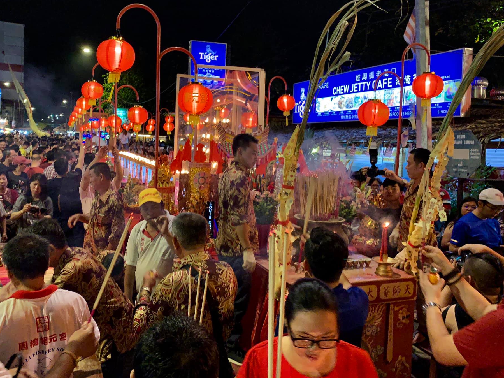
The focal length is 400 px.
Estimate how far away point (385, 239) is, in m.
3.064
